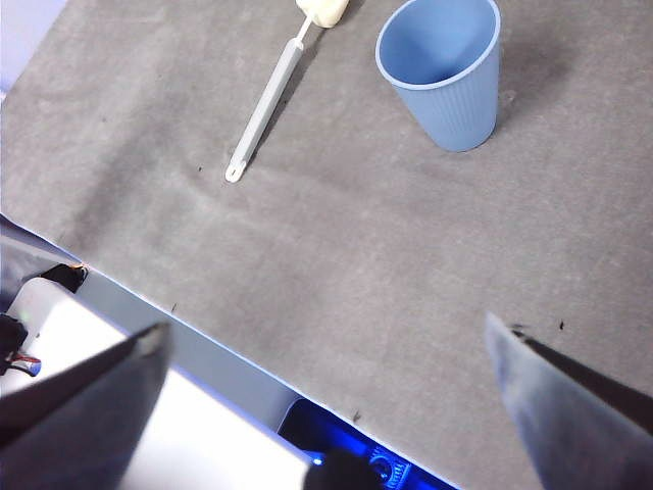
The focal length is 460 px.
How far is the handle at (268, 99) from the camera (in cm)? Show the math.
Physical size ≈ 16.6 cm
Edges: (228, 180), (298, 40)
Apparent size = sqrt((298 - 228)^2 + (180 - 40)^2) = 157 px
Distance from the camera = focal length * physical size / apparent size = 460 * 16.6 / 157 = 48.6 cm
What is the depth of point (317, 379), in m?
0.378
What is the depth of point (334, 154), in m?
0.446
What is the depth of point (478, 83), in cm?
30.3
